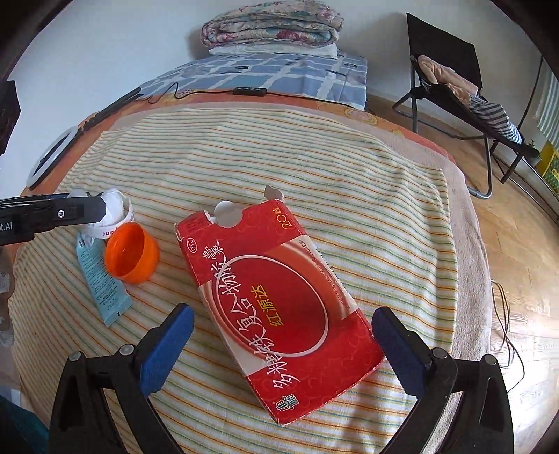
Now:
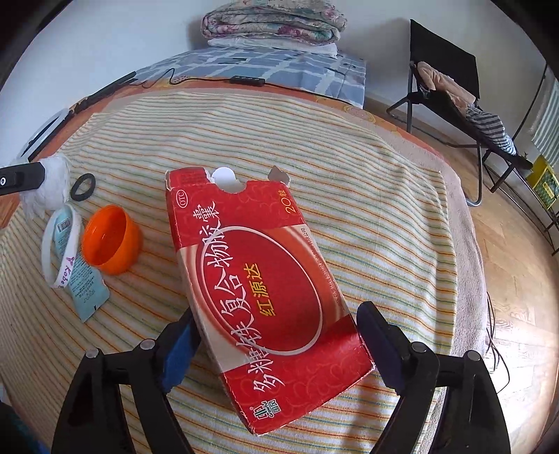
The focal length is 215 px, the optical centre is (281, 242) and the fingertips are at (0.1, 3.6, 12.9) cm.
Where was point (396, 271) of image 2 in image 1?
[394, 271]
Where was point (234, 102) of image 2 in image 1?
[237, 116]
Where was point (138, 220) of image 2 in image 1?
[154, 234]
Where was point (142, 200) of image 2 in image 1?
[156, 216]
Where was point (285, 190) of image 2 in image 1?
[280, 207]
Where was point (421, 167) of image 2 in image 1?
[421, 166]
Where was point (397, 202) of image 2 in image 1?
[396, 204]
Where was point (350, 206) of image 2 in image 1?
[348, 212]
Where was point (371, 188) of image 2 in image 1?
[369, 192]
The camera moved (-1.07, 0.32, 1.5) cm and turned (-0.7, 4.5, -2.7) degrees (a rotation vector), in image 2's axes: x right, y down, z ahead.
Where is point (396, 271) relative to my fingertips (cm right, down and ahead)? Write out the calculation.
Match in image 1: (394, 271)
Lens distortion: noticeable, but triangulation still works here
Without the rotation = (394, 271) rotated by (0.7, -4.5, 2.7) degrees = (372, 272)
Parallax in x = 372 - 396 = -24 px
Pixels from centre = 372 - 281 = 91 px
Depth = (focal length * move right - pixels from centre * move ahead) / parallax = (215 * (-1.07) - 91 * 1.5) / (-24) = (-230.05 - 136.5) / (-24) = -366.55 / (-24) = 15.3 cm
Right of the camera ≈ 9.3 cm
Down from the camera ≈ 2.3 cm
Offset = (right, down, depth) - fingertips = (9.3, 2.3, 15.3) - (0.1, 3.6, 12.9) = (9.2, -1.3, 2.4) cm
Between the fingers? no
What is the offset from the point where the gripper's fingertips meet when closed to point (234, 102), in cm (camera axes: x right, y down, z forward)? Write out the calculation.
Match in image 1: (237, 116)
Lens distortion: too large to triangulate
Estimated depth ≈ 23.2 cm
Right of the camera ≈ -6.0 cm
Down from the camera ≈ -18.3 cm
Offset = (right, down, depth) - fingertips = (-6.0, -18.3, 23.2) - (0.1, 3.6, 12.9) = (-6.1, -21.9, 10.3) cm
Between the fingers? no
